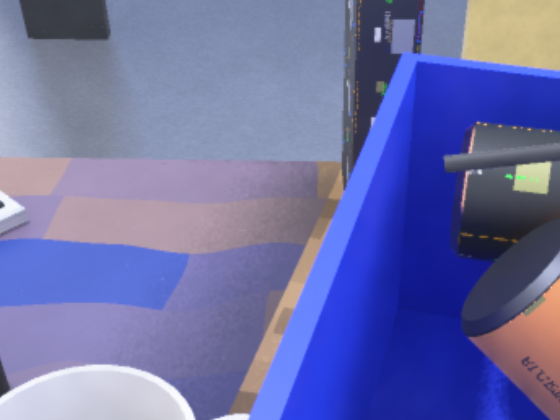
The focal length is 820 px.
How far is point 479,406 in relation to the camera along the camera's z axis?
0.440 meters

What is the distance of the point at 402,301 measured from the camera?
0.505m

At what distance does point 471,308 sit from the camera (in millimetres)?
327

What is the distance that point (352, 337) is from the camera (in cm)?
33.7

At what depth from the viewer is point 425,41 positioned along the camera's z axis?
2.848m

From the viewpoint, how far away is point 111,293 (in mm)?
535

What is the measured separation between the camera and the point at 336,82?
2597mm

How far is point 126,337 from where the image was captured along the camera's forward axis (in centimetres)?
50.0
